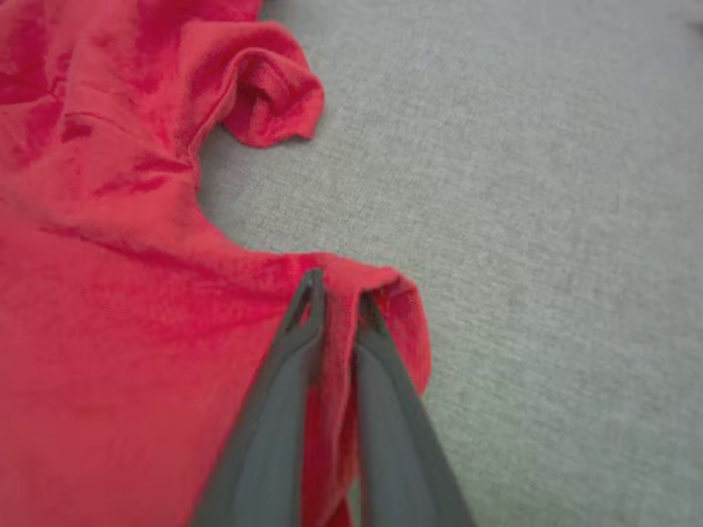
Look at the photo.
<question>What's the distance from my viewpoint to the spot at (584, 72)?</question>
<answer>approximately 17.2 cm</answer>
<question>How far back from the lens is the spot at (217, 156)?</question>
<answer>approximately 14.3 cm</answer>
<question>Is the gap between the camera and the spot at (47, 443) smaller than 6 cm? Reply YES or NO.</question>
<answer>NO</answer>
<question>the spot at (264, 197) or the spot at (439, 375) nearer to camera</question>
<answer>the spot at (439, 375)</answer>
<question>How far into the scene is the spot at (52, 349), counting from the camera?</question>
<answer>approximately 10.2 cm</answer>
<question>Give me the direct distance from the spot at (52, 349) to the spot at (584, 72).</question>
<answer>approximately 24.5 cm</answer>
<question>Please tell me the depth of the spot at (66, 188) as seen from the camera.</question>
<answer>approximately 11.5 cm</answer>
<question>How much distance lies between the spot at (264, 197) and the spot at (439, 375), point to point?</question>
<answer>approximately 8.9 cm</answer>
